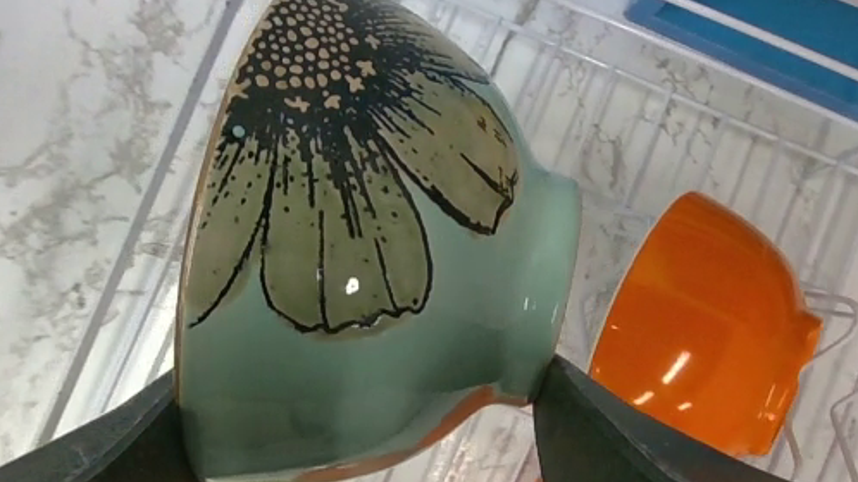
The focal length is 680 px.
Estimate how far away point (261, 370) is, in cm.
10.9
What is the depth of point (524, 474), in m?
0.34
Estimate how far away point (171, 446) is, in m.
0.11
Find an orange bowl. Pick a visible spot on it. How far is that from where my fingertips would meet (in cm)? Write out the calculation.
Where the fingertips would meet: at (374, 371), depth ≈ 14.9 cm
Orange bowl: at (708, 336), depth ≈ 22.1 cm
Forward = object depth - fingertip depth = 22.1 - 14.9 = 7.2 cm
Right of the fingertips ≈ 11.0 cm
Down from the fingertips ≈ -0.1 cm
Distance = √(forward² + right² + down²) = √(7.2² + 11.0² + (-0.1)²) = 13.1 cm
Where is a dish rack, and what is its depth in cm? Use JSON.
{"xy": [624, 111], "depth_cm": 34.5}
